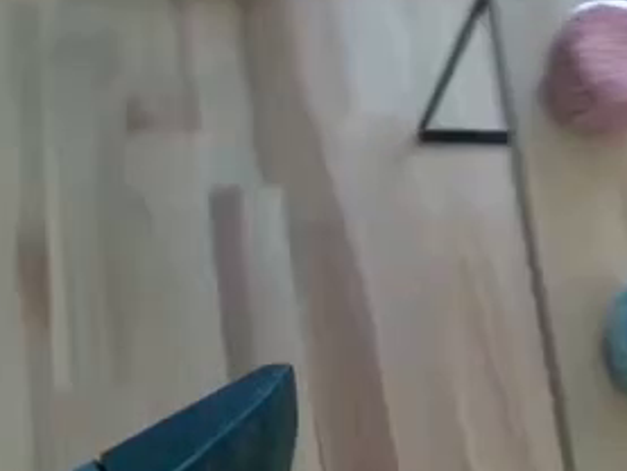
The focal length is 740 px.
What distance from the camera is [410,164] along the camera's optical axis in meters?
0.502

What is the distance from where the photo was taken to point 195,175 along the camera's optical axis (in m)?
0.480

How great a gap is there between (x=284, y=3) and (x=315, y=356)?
25.8 cm

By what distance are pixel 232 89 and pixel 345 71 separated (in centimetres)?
7.9

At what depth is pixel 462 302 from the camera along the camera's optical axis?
0.465 metres

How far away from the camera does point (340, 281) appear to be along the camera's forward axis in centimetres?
46.2

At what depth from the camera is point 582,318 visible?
310 millimetres

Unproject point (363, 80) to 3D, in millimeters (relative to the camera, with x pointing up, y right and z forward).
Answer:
(109, 37, 525)

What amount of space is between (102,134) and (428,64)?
22.6 cm

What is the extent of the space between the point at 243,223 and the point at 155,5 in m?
0.168

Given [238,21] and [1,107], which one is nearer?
[1,107]

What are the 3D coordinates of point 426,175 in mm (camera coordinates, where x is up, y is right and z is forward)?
(41, 78, 500)

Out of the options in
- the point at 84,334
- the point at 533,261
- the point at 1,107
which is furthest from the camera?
the point at 1,107

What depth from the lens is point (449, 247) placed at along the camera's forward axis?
0.480 metres

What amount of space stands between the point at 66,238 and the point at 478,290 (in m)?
0.248

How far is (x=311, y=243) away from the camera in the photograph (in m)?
0.471

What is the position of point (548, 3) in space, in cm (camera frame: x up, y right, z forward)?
(12.4, 12.5, 37.8)

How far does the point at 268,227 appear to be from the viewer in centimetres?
47.1

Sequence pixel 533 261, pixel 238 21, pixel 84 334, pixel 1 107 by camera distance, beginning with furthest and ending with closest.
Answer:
pixel 238 21 → pixel 1 107 → pixel 84 334 → pixel 533 261

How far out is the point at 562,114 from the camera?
1.126 feet

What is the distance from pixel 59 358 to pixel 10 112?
15.7 centimetres

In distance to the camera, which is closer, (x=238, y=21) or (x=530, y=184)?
(x=530, y=184)

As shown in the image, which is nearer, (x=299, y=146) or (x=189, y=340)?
(x=189, y=340)
